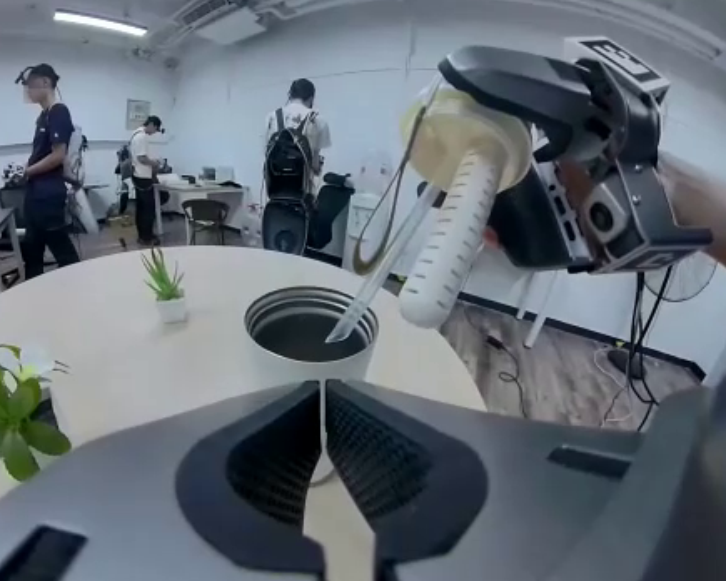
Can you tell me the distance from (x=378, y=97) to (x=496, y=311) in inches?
96.79

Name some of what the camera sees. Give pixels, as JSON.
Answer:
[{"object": "open bottle", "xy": [309, 331]}, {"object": "straw", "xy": [369, 289]}]

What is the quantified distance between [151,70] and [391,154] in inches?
179.45

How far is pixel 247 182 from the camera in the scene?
301.3cm

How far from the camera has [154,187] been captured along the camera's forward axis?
8.024ft

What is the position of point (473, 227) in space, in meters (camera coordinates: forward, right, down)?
(0.107, 0.049, -0.027)

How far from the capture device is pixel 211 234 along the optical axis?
3.054 metres

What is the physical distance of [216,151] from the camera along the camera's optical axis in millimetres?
3036

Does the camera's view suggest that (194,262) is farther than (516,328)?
No

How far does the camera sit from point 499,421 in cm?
7.5

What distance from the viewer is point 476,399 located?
0.327 metres

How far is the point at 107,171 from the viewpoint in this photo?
8.252ft

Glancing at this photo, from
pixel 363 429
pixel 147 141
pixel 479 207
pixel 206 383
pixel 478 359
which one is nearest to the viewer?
pixel 363 429

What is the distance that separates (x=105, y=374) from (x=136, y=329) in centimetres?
10.9

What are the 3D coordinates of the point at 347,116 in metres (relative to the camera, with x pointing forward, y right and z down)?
(2.287, -0.107, -1.837)

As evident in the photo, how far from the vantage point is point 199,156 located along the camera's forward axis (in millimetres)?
3180

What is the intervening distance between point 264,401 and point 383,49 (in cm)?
308.7

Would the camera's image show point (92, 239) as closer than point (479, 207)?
No
